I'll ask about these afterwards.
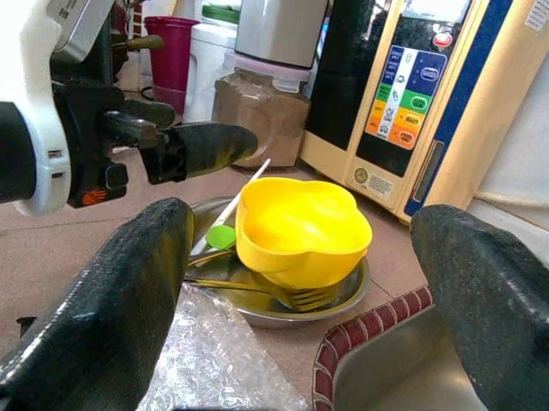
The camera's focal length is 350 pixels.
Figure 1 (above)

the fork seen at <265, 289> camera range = 244mm.
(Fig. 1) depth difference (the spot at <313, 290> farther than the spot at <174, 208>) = 159mm.
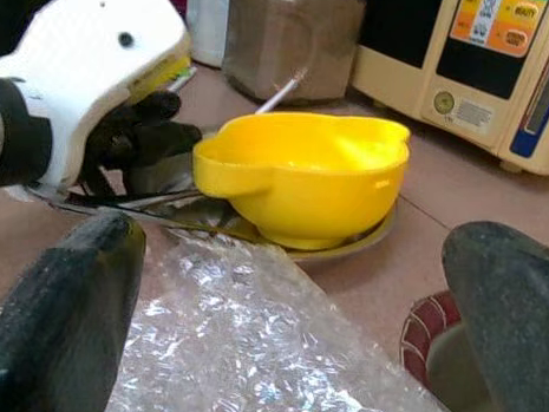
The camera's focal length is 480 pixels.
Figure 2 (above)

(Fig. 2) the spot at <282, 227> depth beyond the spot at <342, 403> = 96mm.
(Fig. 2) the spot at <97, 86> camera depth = 186mm.
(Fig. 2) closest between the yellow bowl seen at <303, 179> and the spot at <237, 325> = The spot at <237, 325>.
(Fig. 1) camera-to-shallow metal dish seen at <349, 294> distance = 250mm.
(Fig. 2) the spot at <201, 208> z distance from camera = 262mm.
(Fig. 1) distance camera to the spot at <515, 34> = 294mm.
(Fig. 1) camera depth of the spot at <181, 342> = 167mm.
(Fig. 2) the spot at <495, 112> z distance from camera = 380mm.
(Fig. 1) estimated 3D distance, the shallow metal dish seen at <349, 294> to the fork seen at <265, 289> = 61mm.
